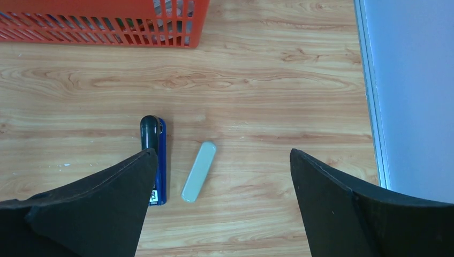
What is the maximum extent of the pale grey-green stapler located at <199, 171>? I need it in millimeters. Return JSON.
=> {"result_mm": 103}
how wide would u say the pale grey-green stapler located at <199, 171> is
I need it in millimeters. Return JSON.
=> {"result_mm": 28}
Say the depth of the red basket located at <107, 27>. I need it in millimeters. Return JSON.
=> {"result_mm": 354}
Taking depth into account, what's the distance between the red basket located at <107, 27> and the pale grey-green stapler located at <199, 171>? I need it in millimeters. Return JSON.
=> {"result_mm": 268}
